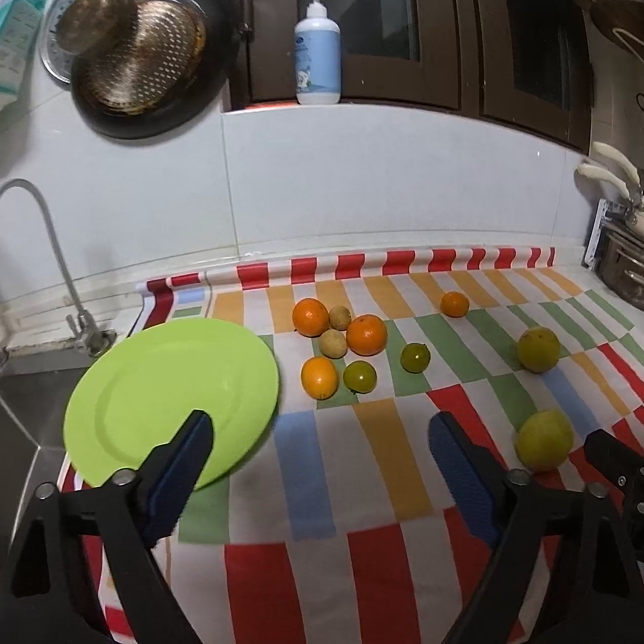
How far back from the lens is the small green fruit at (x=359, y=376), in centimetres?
26.4 centimetres
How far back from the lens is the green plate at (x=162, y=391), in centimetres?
27.3 centimetres
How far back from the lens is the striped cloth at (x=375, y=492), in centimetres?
19.5 centimetres
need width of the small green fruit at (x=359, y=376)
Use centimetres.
3.0 centimetres
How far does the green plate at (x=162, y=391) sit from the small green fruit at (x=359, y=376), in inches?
7.5 inches
